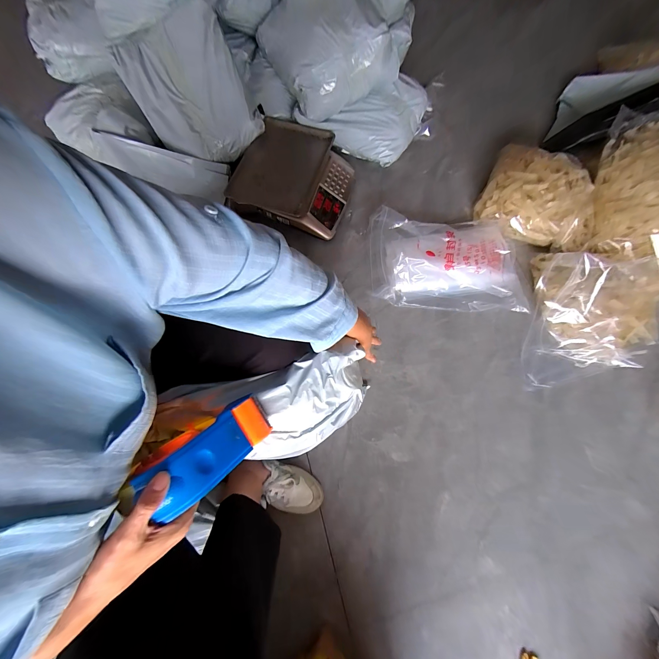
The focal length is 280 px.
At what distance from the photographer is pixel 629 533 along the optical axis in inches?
26.40

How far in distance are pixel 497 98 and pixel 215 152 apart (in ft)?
3.11

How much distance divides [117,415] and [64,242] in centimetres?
15.4

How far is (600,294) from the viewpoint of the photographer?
74.3 centimetres

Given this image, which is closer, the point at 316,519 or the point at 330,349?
the point at 330,349

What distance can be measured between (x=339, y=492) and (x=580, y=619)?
0.56m

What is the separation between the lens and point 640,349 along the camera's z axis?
741 millimetres

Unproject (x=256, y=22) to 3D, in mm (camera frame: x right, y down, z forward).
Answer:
(-218, -921, 836)

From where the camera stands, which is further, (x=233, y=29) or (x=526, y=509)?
(x=233, y=29)

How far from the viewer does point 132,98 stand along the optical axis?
2.765 feet

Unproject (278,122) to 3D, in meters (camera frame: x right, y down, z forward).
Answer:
(-0.159, -0.650, 0.877)

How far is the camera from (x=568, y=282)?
2.378 feet

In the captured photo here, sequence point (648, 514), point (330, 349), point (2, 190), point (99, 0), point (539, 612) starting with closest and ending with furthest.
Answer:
point (2, 190)
point (330, 349)
point (539, 612)
point (648, 514)
point (99, 0)

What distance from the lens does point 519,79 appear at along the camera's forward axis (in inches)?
36.94

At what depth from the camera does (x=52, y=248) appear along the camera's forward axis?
0.16 m

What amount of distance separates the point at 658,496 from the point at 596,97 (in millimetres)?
1214

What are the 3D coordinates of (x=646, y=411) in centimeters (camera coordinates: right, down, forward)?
(85.1, 22.0, 75.0)

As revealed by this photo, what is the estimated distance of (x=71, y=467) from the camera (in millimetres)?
199

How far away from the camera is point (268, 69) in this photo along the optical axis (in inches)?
34.24

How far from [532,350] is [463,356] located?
0.19 metres

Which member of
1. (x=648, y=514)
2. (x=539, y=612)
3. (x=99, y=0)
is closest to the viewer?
(x=539, y=612)

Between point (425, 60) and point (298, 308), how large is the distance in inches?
58.17

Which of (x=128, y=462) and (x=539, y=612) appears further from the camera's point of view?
(x=539, y=612)
